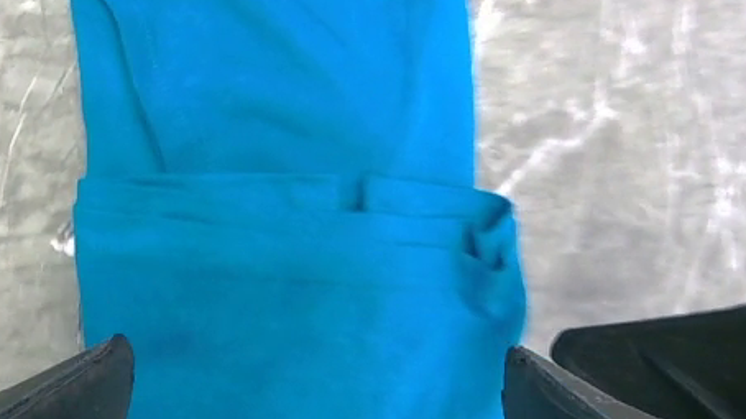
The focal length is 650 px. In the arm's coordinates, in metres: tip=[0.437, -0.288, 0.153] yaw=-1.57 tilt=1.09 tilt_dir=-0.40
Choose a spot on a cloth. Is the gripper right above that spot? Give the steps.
Cloth: pixel (294, 248)
Going straight down, the gripper lands at: (136, 344)
Gap right in the image ≈ 0.067 m
Gap up in the image ≈ 0.043 m
Image right, in the arm's axes = (cos(yaw), sin(yaw)) = (cos(-1.57), sin(-1.57)) = (0.001, -1.000)
Image up, in the arm's axes = (-sin(yaw), cos(yaw)) = (1.000, 0.001)
Move = gap right · image right + gap up · image up = 0.067 · (0.001, -1.000) + 0.043 · (1.000, 0.001) = (0.043, -0.067) m
Target = tip + move = (0.437, -0.288) + (0.043, -0.067) = (0.480, -0.355) m
Distance to move = √(0.043² + (-0.067)²) = 0.080 m
Lined up (within 0.02 m)? 0.080 ≥ 0.02, so no
